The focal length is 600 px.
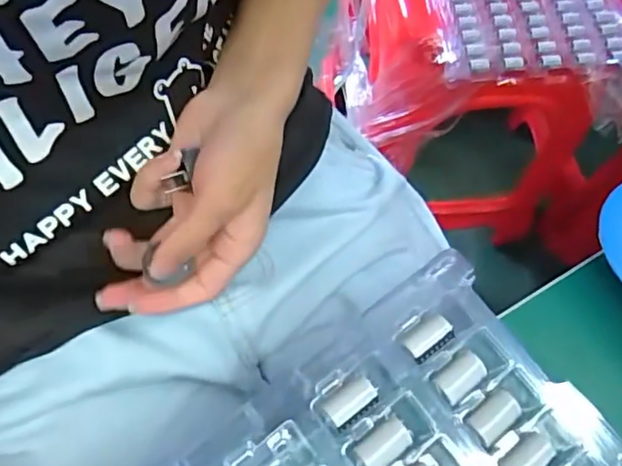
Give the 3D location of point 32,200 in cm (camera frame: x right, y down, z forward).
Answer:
(-15.3, -1.9, 33.9)

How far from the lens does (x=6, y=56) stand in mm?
265

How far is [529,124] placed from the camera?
1.143 meters

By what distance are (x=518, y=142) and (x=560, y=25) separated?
17.56 inches

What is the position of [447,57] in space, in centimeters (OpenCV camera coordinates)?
(15.9, -20.5, 68.4)

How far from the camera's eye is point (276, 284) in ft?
1.348

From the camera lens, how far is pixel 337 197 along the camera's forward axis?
0.447 meters

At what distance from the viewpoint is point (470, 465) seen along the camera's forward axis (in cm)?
23.7

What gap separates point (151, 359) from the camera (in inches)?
15.00

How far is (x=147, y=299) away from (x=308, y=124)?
0.588 feet

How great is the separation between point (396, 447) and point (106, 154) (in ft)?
0.761

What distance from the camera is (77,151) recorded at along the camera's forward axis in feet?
1.129

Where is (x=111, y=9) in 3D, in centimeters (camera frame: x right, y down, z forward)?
(-9.1, -10.2, 27.4)

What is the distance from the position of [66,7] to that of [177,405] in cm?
25.4

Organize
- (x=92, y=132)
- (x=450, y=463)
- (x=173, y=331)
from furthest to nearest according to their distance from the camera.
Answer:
(x=173, y=331), (x=92, y=132), (x=450, y=463)

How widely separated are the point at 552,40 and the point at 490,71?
0.297 feet

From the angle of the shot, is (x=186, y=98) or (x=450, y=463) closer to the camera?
(x=450, y=463)

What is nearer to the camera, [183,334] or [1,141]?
[1,141]

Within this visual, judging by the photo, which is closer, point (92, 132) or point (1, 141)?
point (1, 141)

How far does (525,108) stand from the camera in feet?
3.780

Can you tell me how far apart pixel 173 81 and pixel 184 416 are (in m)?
0.212

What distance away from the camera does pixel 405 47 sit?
2.423 ft

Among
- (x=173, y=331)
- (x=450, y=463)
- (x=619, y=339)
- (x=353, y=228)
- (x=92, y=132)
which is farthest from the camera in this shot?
(x=353, y=228)
